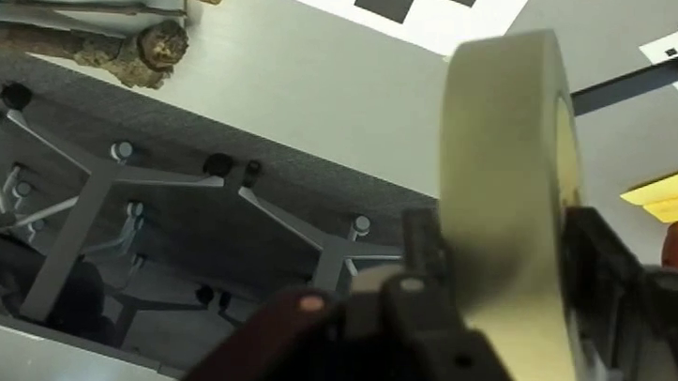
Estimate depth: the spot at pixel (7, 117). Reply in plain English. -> 225 centimeters.
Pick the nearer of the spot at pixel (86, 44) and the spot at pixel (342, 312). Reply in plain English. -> The spot at pixel (342, 312) is the nearer one.
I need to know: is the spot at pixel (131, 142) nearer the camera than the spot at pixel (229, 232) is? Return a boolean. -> true
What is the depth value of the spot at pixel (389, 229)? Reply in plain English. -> 236 centimeters from the camera.
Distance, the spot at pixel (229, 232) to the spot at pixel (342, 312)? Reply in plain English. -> Estimated: 264 centimeters.
